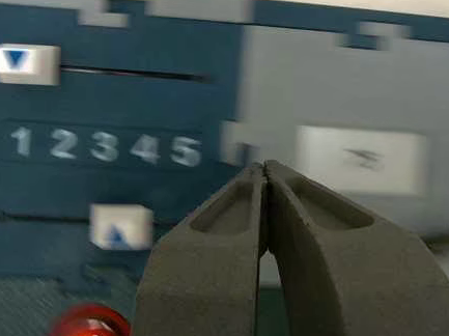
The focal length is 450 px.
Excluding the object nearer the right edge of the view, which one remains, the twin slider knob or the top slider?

the top slider

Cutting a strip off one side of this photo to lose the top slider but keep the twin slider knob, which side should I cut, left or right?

left

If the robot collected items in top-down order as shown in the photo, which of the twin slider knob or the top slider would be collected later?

the twin slider knob

